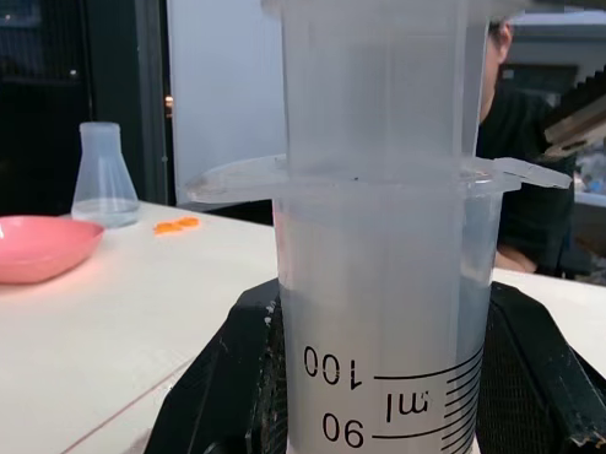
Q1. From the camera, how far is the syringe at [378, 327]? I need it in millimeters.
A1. ~69 millimeters

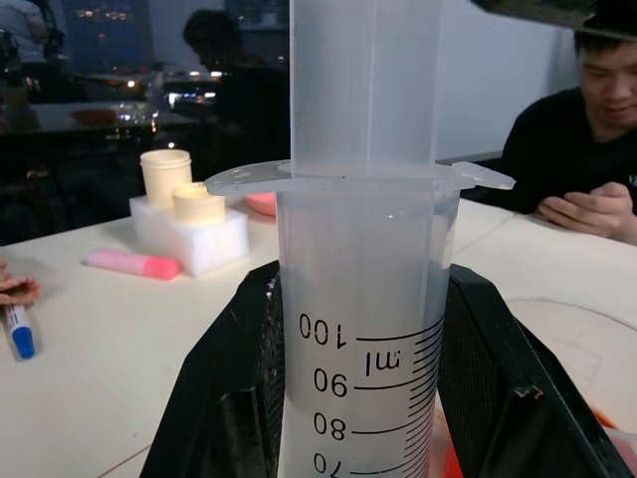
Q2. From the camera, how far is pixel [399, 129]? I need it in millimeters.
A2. ~71 millimeters

